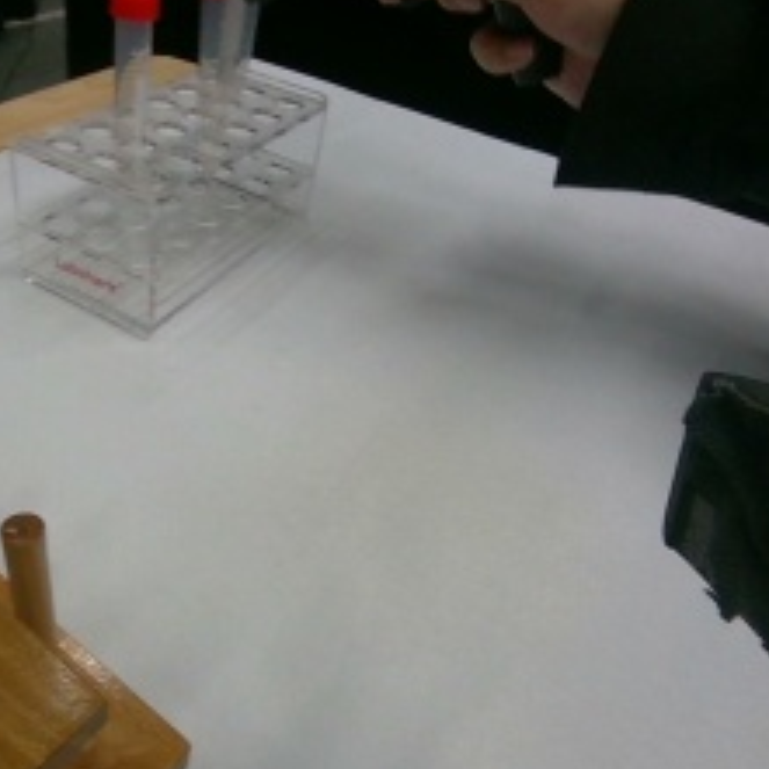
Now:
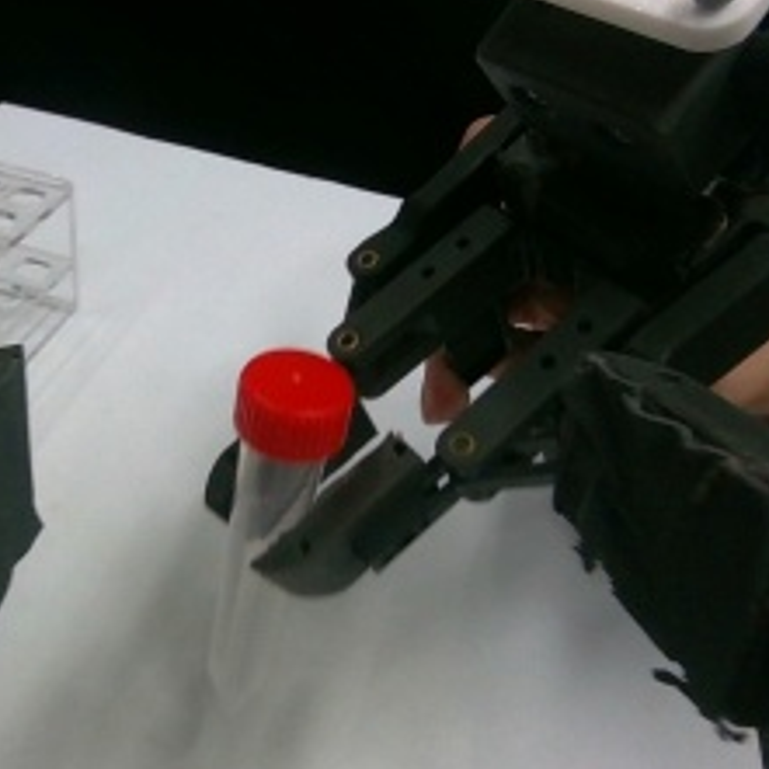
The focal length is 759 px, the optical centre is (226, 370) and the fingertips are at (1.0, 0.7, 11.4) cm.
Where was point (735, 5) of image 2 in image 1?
out of view
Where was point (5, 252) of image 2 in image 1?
[264, 145]
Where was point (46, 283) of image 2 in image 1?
[288, 183]
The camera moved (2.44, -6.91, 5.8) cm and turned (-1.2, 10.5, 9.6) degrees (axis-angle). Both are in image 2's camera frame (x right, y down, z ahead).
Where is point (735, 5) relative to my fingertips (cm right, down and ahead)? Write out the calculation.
In image 1: out of view, so can't triangulate
Depth: about 10.8 cm
Right of the camera = (x - centre x) * depth / focal length = (735 - 226) * 10.8 / 759 = 7.2 cm
Down from the camera = (y - centre y) * depth / focal length = (5 - 370) * 10.8 / 759 = -5.2 cm
Offset = (right, down, depth) - fingertips = (7.2, -5.2, 10.8) - (1.0, 0.7, 11.4) = (6.2, -5.9, -0.6) cm
Between the fingers? no
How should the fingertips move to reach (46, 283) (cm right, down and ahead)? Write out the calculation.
In image 1: (288, 183)
Lens distortion: small
With the camera's turn undone = (288, 183) rotated by (1.2, -10.5, -9.6) degrees = (115, 169)
Parallax in y = 169 - 283 = -114 px
Pixels from centre = 169 - 370 = -201 px
Depth = (focal length * move down - pixels from centre * move ahead) / parallax = (759 * (-6.91) - (-201) * 5.8) / (-114) = (-5244.69 - (-1165.8)) / (-114) = -4078.89 / (-114) = 35.8 cm
Right of the camera = (x - centre x) * depth / focal length = (46 - 226) * 35.8 / 759 = -8.5 cm
Down from the camera = (y - centre y) * depth / focal length = (283 - 370) * 35.8 / 759 = -4.1 cm
Offset = (right, down, depth) - fingertips = (-8.5, -4.1, 35.8) - (1.0, 0.7, 11.4) = (-9.5, -4.8, 24.4) cm
Between the fingers? no
